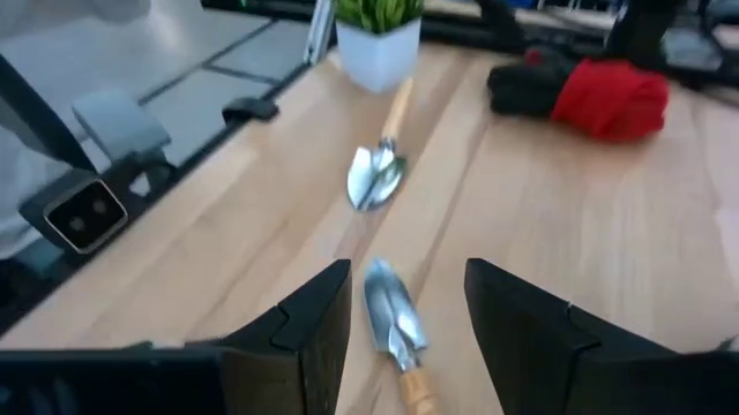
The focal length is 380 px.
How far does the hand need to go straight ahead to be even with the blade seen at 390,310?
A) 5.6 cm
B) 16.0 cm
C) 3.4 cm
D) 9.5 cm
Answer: D)
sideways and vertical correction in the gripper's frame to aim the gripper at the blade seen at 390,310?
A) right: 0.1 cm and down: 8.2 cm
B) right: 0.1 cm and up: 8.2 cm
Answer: A)
